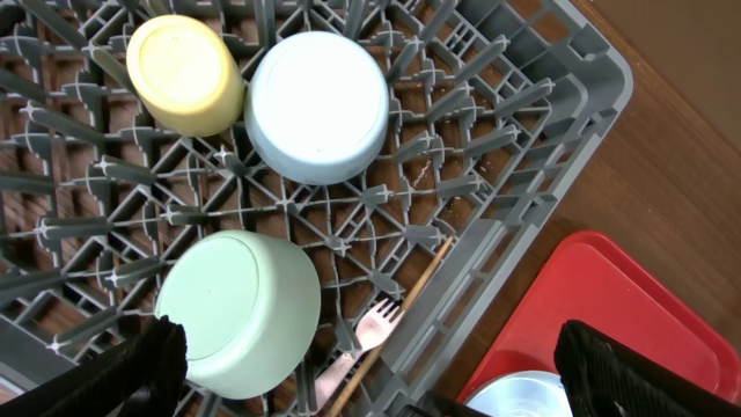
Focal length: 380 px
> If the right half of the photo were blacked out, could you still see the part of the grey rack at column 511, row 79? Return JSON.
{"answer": "no"}
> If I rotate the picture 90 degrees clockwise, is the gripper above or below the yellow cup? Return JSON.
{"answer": "below"}
